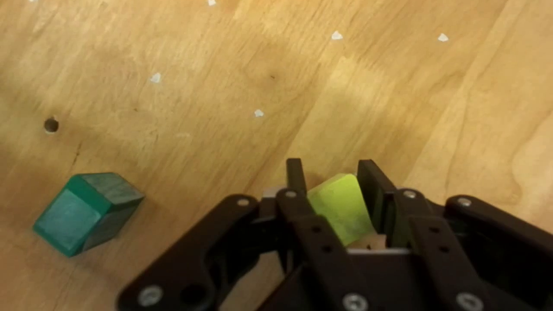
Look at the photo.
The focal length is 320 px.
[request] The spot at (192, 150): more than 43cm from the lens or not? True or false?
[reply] false
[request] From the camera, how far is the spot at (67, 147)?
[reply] roughly 20.9cm
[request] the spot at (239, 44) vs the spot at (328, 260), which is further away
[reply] the spot at (239, 44)
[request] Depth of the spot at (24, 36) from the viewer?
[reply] roughly 21.1cm
